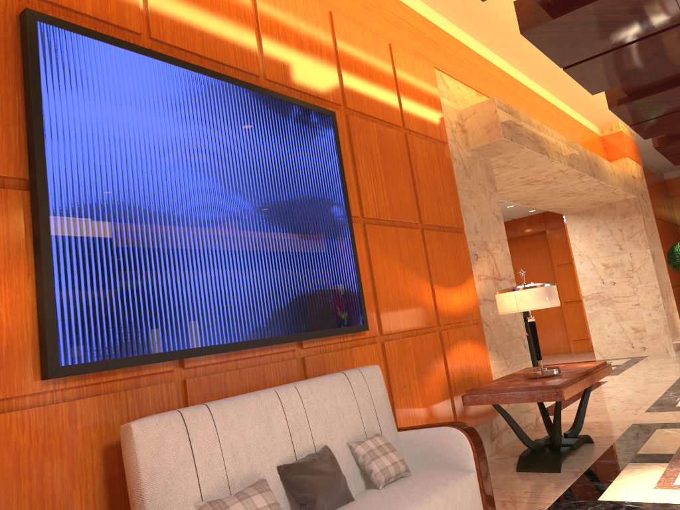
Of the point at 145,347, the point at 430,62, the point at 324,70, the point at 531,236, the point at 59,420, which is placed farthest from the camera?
the point at 531,236

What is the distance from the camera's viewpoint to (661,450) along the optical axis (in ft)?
13.6

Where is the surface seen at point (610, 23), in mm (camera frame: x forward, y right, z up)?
(4805, 2210, 1698)

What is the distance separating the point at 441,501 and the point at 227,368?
3.79 ft

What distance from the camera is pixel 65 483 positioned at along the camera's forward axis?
211cm

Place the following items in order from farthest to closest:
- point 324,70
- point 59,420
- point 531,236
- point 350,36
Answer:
point 531,236 > point 350,36 > point 324,70 > point 59,420

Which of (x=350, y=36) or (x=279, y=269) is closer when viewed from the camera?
(x=279, y=269)

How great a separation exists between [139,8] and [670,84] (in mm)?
6071

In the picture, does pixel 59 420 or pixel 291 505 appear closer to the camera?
pixel 59 420

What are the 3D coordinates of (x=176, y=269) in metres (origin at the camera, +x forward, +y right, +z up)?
(2.63, -0.73, -0.17)

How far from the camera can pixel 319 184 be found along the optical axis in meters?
3.61

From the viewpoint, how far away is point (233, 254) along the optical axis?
9.58 ft

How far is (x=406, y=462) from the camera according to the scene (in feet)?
10.5

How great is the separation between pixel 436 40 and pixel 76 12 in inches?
154

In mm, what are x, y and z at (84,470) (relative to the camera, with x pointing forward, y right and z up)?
(2170, -944, -881)

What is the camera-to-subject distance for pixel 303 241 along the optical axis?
337 cm

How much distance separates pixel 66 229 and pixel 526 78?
708 centimetres

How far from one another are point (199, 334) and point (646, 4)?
4.22 metres

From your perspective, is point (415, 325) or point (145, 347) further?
point (415, 325)

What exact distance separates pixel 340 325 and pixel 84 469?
1.63 meters

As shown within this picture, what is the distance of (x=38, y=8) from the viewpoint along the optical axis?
8.01ft

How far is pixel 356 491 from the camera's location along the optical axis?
280 cm

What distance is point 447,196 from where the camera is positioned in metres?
5.12
